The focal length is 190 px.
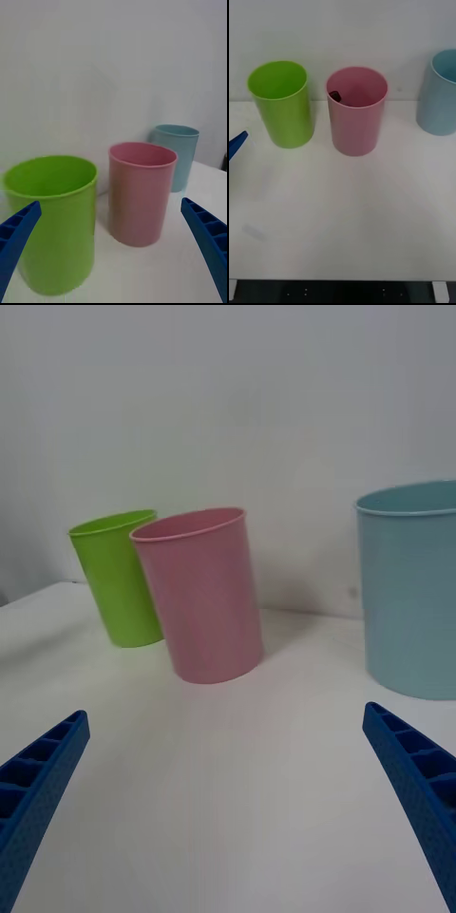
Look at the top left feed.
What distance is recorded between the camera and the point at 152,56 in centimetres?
62.6

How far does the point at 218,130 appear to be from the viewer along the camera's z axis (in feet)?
3.936

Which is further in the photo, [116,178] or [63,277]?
[116,178]

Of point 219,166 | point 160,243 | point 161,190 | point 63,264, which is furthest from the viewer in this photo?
point 219,166

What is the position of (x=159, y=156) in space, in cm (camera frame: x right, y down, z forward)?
(12.5, 1.1, 50.1)

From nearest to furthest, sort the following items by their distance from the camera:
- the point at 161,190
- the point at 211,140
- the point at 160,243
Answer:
the point at 161,190 < the point at 160,243 < the point at 211,140

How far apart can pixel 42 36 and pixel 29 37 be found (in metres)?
0.027

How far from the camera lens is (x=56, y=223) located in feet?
0.930

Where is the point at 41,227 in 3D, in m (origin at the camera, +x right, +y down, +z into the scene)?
(-0.109, 0.114, 0.283)

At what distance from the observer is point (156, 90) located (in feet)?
2.264

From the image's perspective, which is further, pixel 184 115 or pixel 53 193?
pixel 184 115

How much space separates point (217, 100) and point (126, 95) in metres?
0.739

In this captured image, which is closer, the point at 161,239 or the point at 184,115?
the point at 161,239

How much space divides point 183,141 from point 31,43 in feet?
1.680

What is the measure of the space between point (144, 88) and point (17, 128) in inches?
16.95

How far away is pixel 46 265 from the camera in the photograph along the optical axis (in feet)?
1.034

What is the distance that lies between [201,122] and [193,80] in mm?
265

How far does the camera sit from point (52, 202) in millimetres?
265

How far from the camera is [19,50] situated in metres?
0.374

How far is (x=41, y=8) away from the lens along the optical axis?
378 mm

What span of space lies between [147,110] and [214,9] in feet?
1.802

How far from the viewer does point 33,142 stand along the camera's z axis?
44.6 cm

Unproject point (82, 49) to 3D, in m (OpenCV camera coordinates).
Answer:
(-0.075, -0.257, 0.459)
